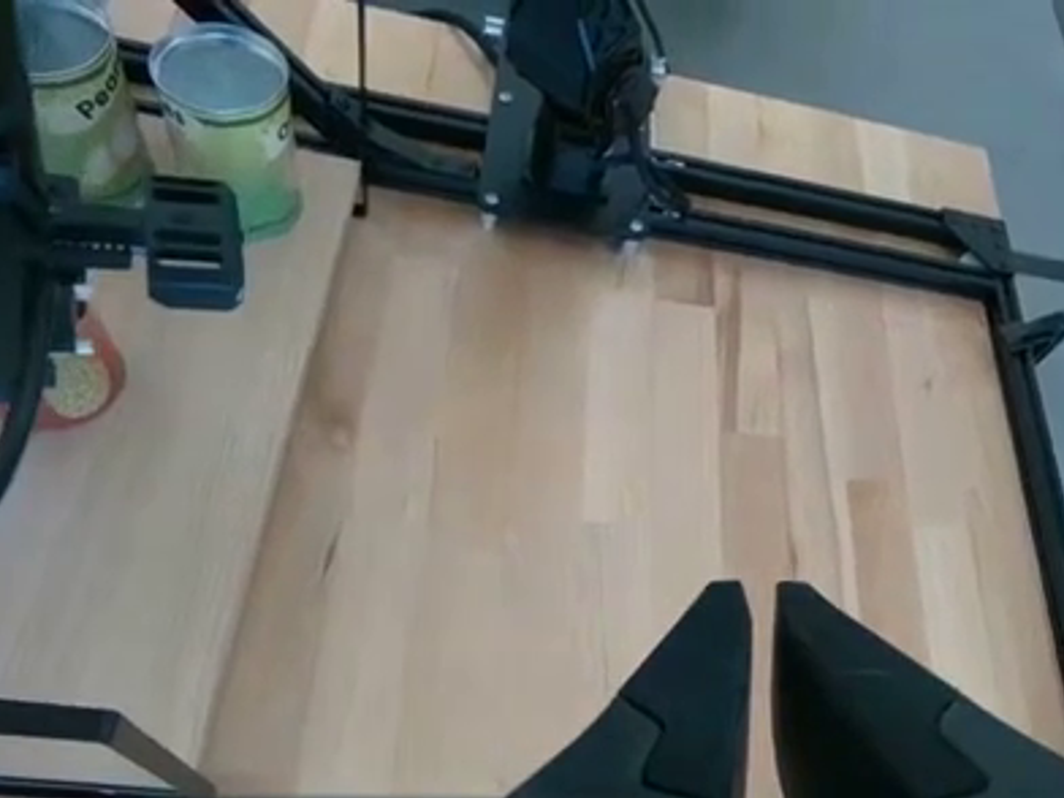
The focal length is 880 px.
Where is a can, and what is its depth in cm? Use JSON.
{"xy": [218, 69], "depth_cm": 46.4}
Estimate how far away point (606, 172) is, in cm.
64.1
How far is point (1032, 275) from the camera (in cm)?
210.5
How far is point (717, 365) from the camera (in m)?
0.644
